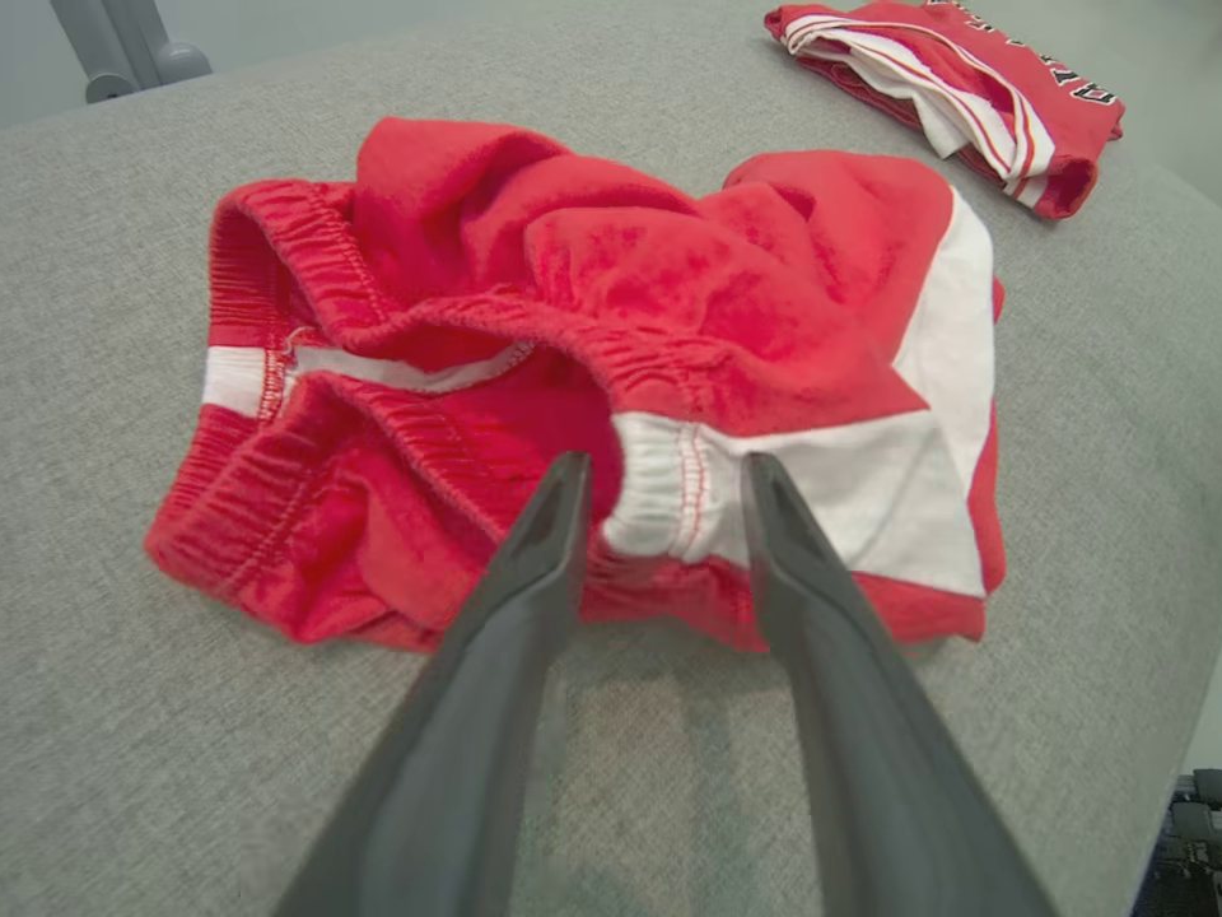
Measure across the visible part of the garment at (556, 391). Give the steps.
Physical size ≈ 21.0 cm
Opposite edges: (206, 375), (991, 411)
Apparent size = sqrt((991 - 206)^2 + (411 - 375)^2) = 786 px
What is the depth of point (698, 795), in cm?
14.0
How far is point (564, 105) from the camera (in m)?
0.288
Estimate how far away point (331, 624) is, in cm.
13.7
